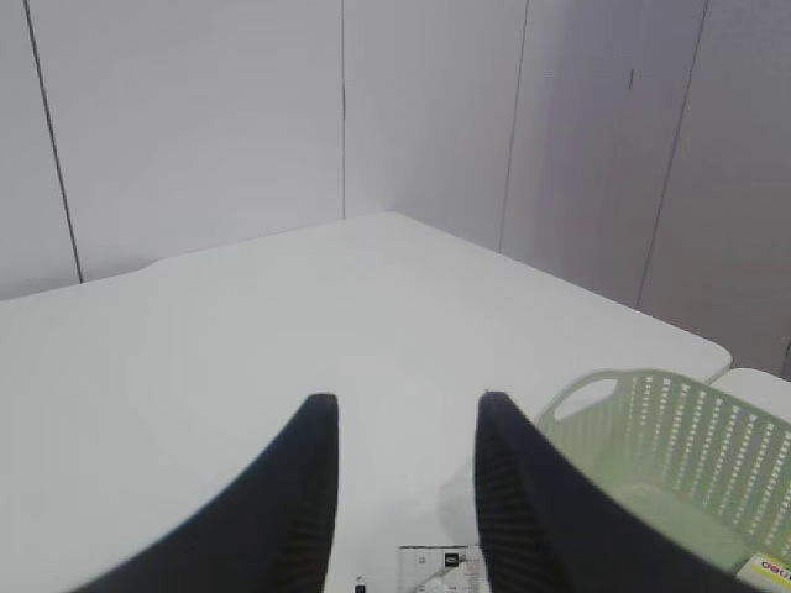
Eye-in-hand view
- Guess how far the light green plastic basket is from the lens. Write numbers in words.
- Forty-three centimetres.
